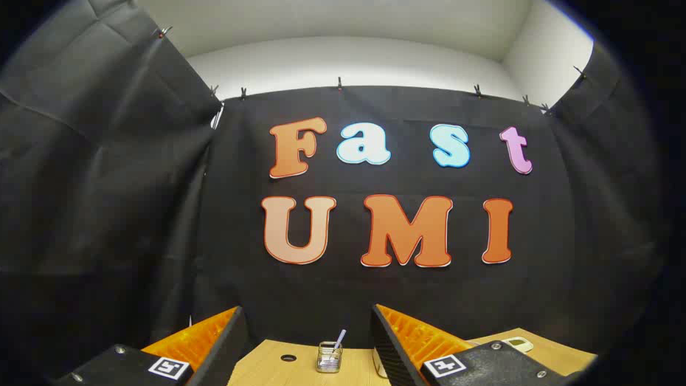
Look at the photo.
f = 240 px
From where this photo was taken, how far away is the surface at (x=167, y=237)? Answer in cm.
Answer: The camera is 73.3 cm from the surface at (x=167, y=237).
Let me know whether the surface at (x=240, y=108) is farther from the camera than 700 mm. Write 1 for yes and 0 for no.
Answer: 1
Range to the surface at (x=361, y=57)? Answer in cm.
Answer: Approximately 159.3 cm.
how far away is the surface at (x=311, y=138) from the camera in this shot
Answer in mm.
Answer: Roughly 1053 mm.
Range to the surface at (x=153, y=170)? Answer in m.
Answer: Around 0.684 m.
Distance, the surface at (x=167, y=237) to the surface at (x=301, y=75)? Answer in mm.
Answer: About 1448 mm, straight-line.
